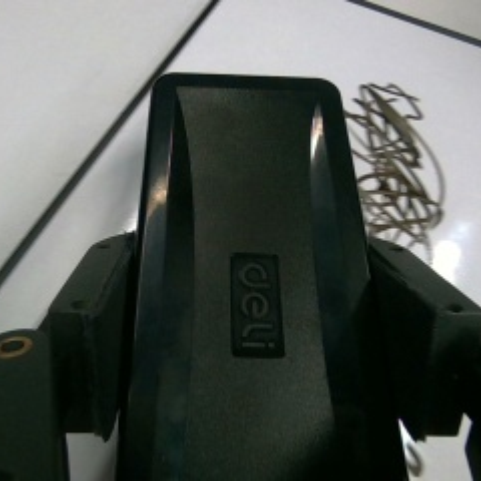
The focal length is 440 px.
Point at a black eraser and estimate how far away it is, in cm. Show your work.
Pixel: (247, 263)
Endpoints: (139, 276), (369, 276)
Size in pixels = 369 - 139 = 230 px
Physical size ~ 4.2 cm
Distance = focal length * physical size / size in pixels = 440 * 4.2 / 230 = 8.0 cm
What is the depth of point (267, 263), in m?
0.080
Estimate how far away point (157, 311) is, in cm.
7.6
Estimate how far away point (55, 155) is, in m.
0.142
